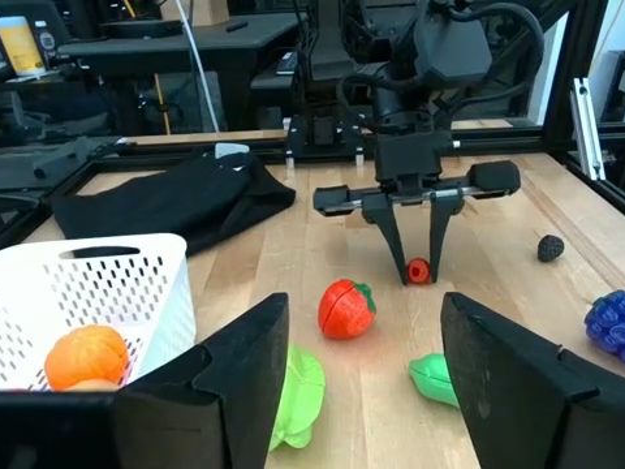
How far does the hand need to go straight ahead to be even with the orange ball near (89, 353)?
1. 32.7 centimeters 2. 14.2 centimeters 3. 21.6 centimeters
2
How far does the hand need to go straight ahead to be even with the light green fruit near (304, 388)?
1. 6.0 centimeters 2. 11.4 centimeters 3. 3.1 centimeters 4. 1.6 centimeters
2
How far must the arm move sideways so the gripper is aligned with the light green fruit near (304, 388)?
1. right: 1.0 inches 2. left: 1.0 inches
2
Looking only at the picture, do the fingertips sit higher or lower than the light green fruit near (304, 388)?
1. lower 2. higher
2
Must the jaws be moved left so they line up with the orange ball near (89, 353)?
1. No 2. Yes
2
